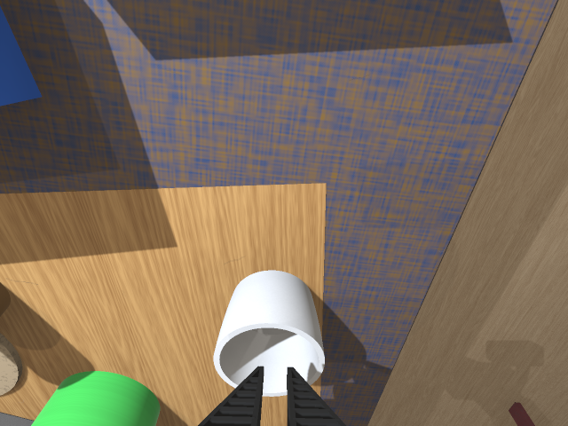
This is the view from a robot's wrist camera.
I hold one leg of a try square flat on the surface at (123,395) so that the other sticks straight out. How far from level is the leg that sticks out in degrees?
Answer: 2°
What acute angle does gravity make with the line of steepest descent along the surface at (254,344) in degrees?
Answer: 5°
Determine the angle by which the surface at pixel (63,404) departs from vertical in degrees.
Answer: 2°
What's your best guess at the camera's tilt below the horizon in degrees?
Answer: 62°
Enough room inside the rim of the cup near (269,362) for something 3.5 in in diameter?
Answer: no
